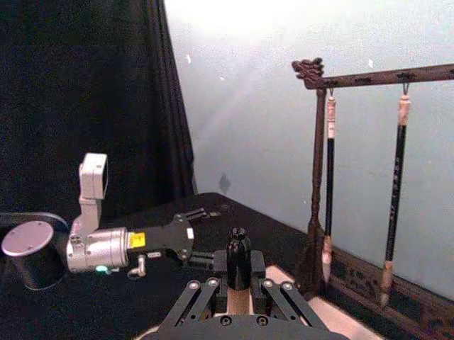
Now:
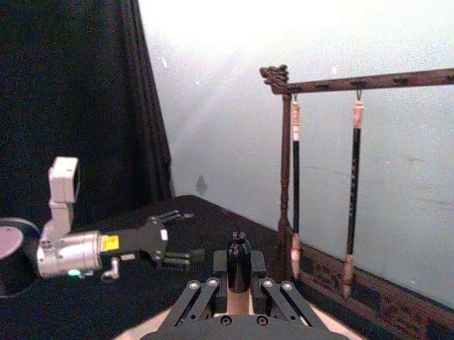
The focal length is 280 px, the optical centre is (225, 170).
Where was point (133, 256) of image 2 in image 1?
[159, 254]
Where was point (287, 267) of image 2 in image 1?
[317, 270]
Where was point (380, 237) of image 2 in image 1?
[419, 242]
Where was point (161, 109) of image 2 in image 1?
[185, 106]
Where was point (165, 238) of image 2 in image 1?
[191, 236]
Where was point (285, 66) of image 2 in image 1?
[320, 60]
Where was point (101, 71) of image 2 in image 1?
[126, 69]
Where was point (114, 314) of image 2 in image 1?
[140, 312]
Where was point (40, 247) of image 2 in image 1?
[70, 242]
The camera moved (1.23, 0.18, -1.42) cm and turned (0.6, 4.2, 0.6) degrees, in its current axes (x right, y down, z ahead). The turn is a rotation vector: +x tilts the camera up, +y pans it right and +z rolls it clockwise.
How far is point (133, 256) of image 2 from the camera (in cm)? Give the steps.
Same point in image 1: (159, 254)
Lens distortion: small
Corrected for the turn = (159, 254) rotated by (-0.6, -4.2, -0.6) degrees = (138, 260)
Parallax in x = 138 - 133 = 5 px, too small to triangulate
Depth by eye ≈ 41.0 cm
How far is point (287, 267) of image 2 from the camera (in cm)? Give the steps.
Same point in image 1: (317, 270)
Lens distortion: small
Corrected for the turn = (317, 270) rotated by (-0.6, -4.2, -0.6) degrees = (296, 270)
Parallax in x = 296 - 287 = 9 px, too small to triangulate
Depth by eye ≈ 43.5 cm
